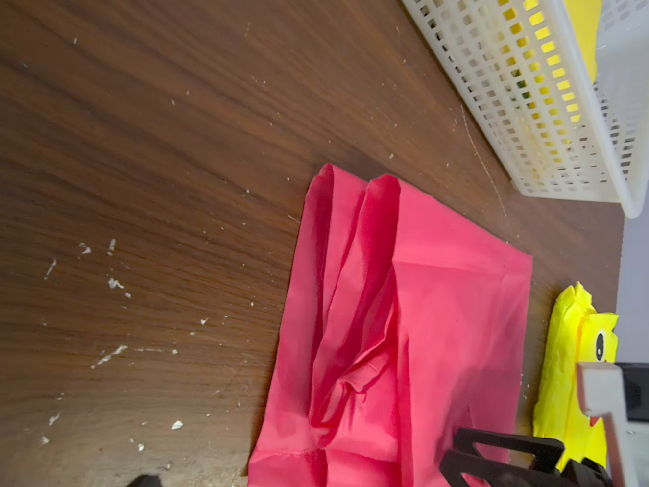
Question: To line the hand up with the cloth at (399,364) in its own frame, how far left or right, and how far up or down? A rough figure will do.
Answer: Right 47 millimeters; down 55 millimeters

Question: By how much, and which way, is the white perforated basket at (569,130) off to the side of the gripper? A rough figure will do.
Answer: Right 195 millimeters

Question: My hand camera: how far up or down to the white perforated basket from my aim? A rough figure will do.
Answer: Up 77 millimeters

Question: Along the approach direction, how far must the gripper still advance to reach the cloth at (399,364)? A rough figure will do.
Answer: 117 millimeters

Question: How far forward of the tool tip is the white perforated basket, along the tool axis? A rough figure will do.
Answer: 232 millimeters

